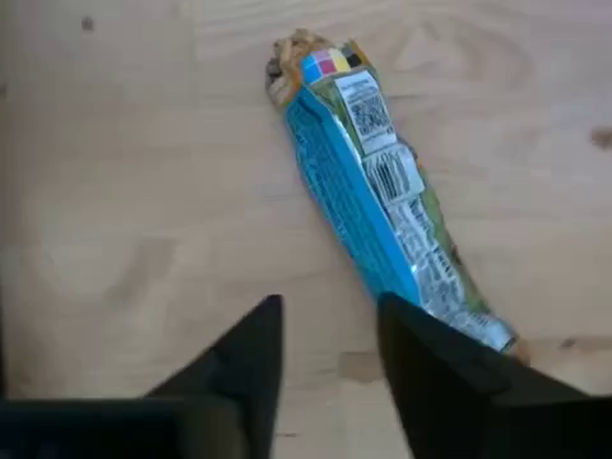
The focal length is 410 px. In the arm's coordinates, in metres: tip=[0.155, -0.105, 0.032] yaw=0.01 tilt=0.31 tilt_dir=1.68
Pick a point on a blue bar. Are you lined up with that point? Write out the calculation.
Blue bar: pixel (380, 217)
Where the gripper would land: (320, 279)
Error right in the image: about 0.018 m
Error up in the image: about 0.024 m
Image right, in the arm's axes = (cos(yaw), sin(yaw)) = (cos(0.01), sin(0.01)) = (1.000, 0.010)
Image up, in the arm's axes = (-sin(yaw), cos(yaw)) = (-0.010, 1.000)
Move = error right * image right + error up * image up = 0.018 * (1.000, 0.010) + 0.024 * (-0.010, 1.000) = (0.018, 0.024) m
Target = tip + move = (0.155, -0.105) + (0.018, 0.024) = (0.173, -0.081) m
Distance to move = sqrt(0.018^2 + 0.024^2) = 0.030 m
Lined up (within 0.02 m)? 0.030 >= 0.02, so no
